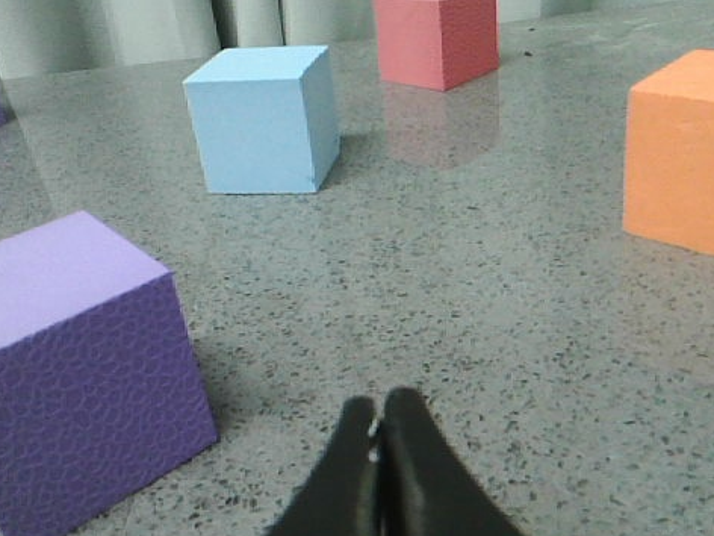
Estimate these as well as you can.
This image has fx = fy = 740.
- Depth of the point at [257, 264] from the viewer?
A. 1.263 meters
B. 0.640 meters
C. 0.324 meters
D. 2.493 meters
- C. 0.324 meters
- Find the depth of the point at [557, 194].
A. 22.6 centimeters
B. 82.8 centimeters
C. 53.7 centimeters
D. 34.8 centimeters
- D. 34.8 centimeters
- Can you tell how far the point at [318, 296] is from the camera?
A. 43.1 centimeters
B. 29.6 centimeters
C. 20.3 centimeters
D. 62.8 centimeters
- B. 29.6 centimeters
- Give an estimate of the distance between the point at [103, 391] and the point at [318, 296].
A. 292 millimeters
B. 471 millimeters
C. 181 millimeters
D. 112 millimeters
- D. 112 millimeters
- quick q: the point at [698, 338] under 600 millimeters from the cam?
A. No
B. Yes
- B. Yes
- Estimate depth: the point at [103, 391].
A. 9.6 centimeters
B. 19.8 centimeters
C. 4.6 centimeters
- B. 19.8 centimeters
